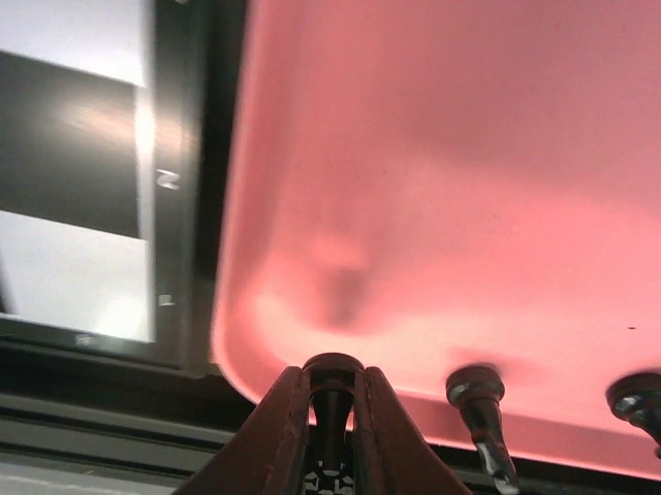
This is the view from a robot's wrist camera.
The estimated depth of the spot at <303, 335> from the camera is twelve centimetres.
The actual distance between the spot at <417, 51> and the spot at <341, 224> is close to four centimetres.
The spot at <341, 224> is at a depth of nine centimetres.
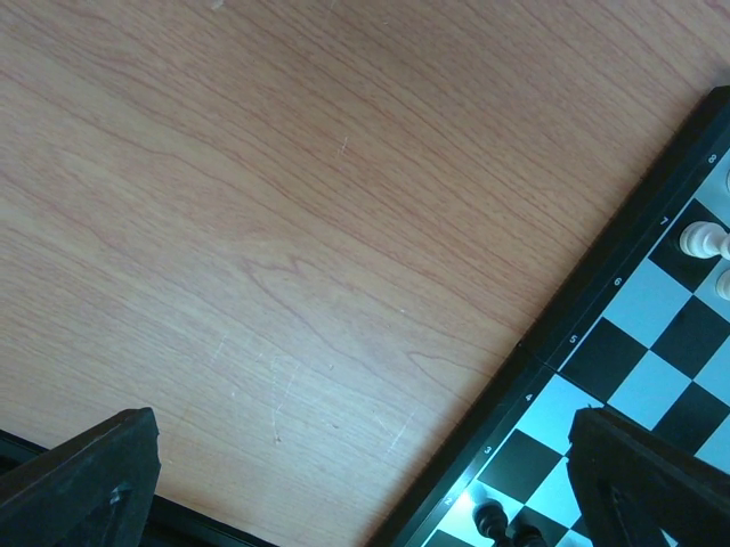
The estimated depth of the spot at <73, 511> from the camera is seven centimetres.
The actual distance between the spot at <154, 320> and the spot at <355, 150> is close to eleven centimetres.
The spot at <154, 320> is at a depth of nineteen centimetres.
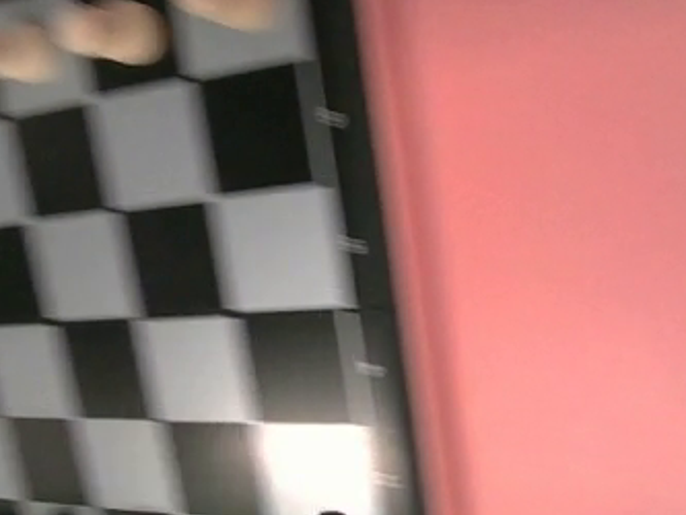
The estimated depth of the spot at <217, 60> from the camera is twenty centimetres.
The actual distance between the spot at <470, 283> and the spot at <248, 48> is close to eight centimetres.
The spot at <470, 283> is at a depth of twenty-one centimetres.
